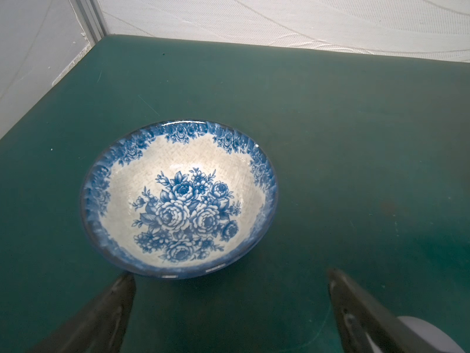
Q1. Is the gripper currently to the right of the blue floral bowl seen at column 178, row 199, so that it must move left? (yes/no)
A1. Yes

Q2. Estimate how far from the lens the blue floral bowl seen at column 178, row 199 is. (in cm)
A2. Maybe 17.0 cm.

